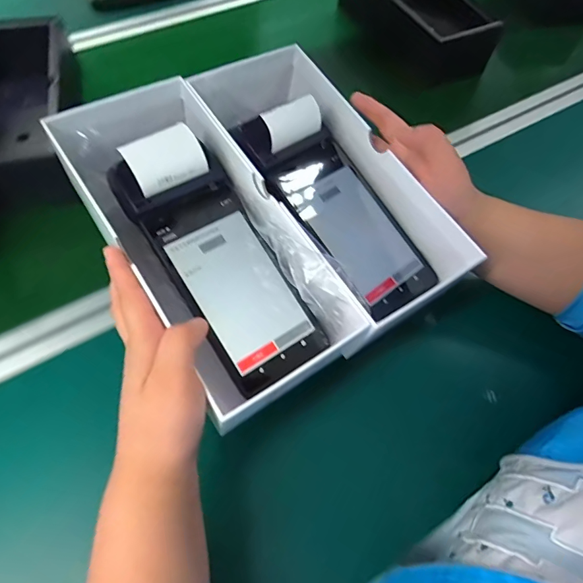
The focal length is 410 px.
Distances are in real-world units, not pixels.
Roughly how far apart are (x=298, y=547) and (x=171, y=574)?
130mm

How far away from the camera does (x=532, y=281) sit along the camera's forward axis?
0.377 metres

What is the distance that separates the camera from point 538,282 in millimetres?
375

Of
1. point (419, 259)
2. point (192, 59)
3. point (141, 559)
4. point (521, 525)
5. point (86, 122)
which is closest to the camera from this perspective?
point (141, 559)

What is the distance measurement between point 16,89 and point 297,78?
393mm

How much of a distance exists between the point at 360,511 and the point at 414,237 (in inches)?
9.33

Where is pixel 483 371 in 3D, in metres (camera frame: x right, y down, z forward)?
(0.184, 0.077, 0.397)

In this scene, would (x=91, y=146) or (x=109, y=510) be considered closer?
(x=109, y=510)

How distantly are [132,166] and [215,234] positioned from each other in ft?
0.255

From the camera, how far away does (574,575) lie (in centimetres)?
21.5

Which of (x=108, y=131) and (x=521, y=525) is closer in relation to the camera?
(x=521, y=525)

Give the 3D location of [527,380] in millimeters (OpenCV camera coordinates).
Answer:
(228, 86, 400)

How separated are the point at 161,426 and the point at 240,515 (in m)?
0.141

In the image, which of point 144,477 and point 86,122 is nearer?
point 144,477

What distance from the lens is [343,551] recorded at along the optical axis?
0.320 m

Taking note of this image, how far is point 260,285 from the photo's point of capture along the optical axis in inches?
14.54

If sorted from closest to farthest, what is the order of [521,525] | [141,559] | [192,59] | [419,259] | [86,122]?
1. [141,559]
2. [521,525]
3. [86,122]
4. [419,259]
5. [192,59]

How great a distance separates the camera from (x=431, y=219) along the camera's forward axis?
0.350 meters

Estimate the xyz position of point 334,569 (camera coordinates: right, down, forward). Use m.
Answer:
(0.033, 0.211, 0.314)

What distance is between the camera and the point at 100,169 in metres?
0.355

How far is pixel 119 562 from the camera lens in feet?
0.718

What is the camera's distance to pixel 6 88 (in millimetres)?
540

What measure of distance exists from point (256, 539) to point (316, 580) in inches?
2.09
